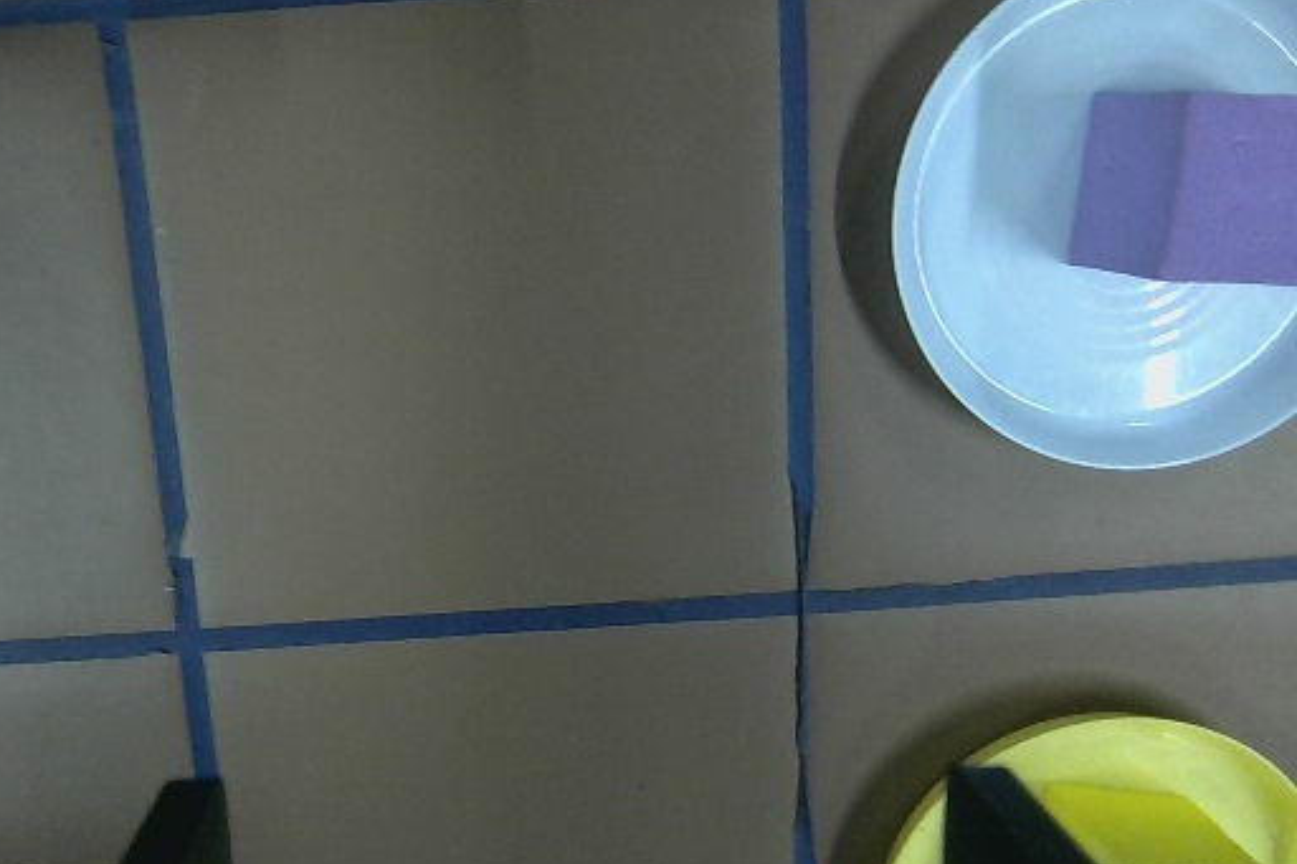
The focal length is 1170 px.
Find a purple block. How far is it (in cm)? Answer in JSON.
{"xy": [1186, 196], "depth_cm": 36.9}
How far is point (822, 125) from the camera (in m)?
0.423
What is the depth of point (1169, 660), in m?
0.464
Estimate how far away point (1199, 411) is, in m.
0.438
